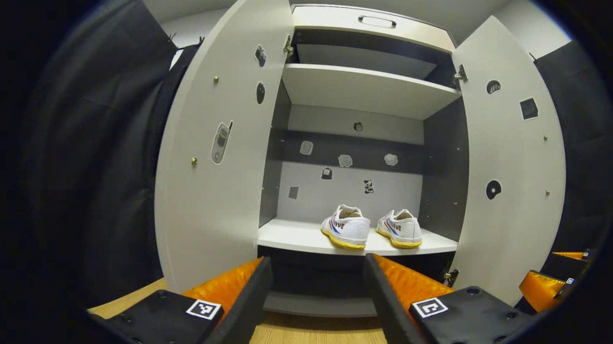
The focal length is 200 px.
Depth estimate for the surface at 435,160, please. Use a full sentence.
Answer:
The estimated depth of the surface at 435,160 from the camera is 548 millimeters.
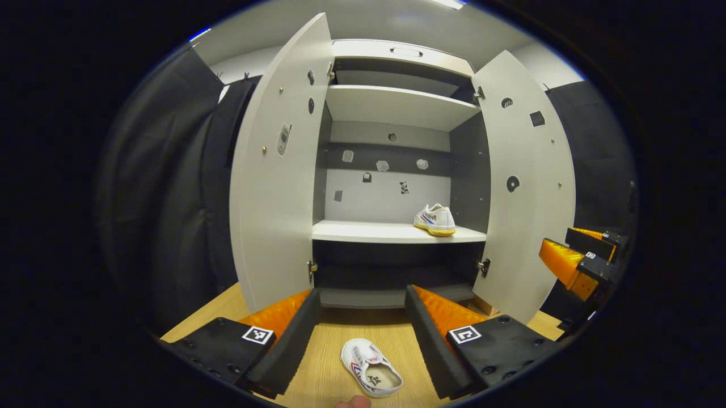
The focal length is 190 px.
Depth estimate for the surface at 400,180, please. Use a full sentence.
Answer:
The estimated depth of the surface at 400,180 from the camera is 708 millimeters.
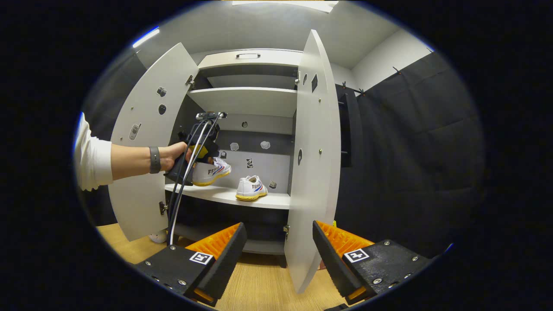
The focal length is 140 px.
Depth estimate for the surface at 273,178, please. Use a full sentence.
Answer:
The estimated depth of the surface at 273,178 from the camera is 692 millimeters.
